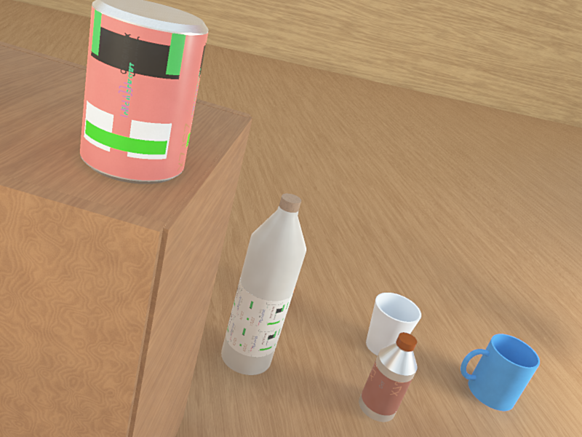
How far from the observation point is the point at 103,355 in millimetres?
367

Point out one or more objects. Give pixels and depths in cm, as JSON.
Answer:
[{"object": "cup", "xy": [388, 325], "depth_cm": 96.8}, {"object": "bottle", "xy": [389, 379], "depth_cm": 82.6}]

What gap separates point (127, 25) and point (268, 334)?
0.614 metres

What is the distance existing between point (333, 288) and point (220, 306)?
0.914 ft

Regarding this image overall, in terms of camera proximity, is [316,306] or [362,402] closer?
[362,402]

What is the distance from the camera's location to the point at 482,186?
6.918 ft

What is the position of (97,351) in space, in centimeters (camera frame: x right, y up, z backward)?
(-13.4, -9.2, -36.7)

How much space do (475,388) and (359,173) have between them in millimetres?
1012

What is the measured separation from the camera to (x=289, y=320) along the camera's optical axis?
103.5 cm

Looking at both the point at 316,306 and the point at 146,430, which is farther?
the point at 316,306

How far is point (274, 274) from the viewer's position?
31.06 inches

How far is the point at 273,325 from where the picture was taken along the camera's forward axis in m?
0.842

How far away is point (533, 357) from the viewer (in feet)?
3.165

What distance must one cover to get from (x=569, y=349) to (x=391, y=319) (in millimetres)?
529

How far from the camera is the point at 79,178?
35.2cm

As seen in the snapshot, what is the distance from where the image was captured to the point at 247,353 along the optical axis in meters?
0.859

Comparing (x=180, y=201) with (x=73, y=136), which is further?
(x=73, y=136)

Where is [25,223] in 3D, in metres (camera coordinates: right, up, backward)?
(-0.165, -0.003, -0.329)
